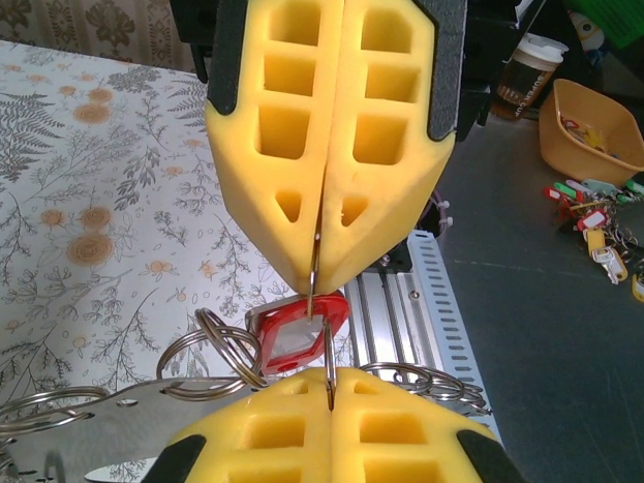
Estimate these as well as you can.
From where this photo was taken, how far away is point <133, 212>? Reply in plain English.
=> The range from the camera to point <133, 212> is 428 millimeters.
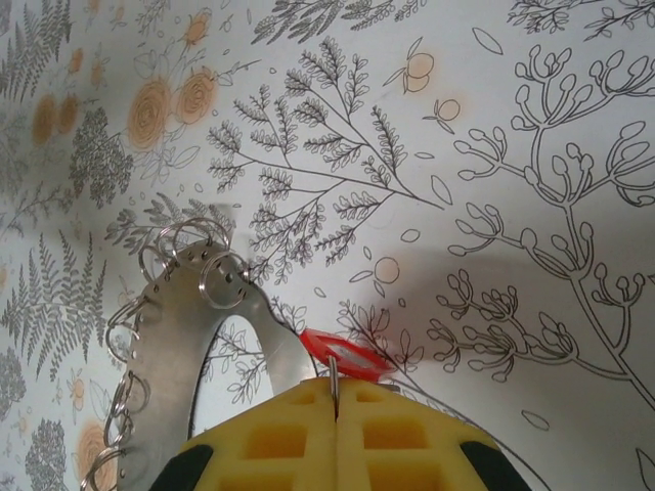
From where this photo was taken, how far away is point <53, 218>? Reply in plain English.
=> The range from the camera to point <53, 218> is 278 millimeters.
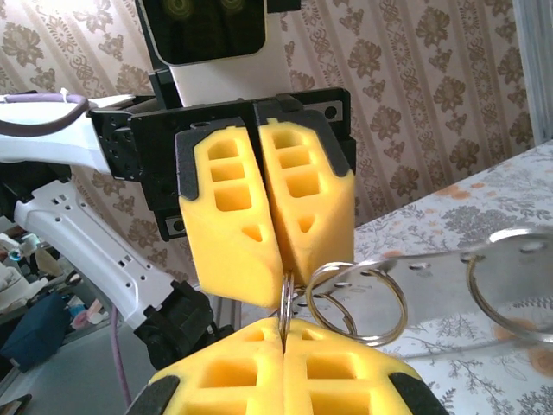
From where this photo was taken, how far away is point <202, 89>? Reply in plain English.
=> The range from the camera to point <202, 89> is 156 millimeters.
